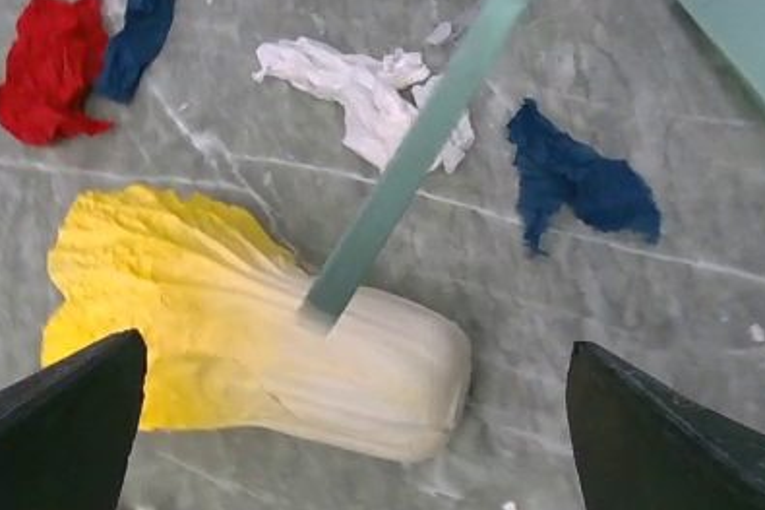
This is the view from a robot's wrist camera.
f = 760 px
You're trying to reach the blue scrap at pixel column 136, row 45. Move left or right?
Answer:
left
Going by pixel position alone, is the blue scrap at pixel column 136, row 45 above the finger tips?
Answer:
yes
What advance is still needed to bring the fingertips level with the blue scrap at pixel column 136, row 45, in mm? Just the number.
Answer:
343
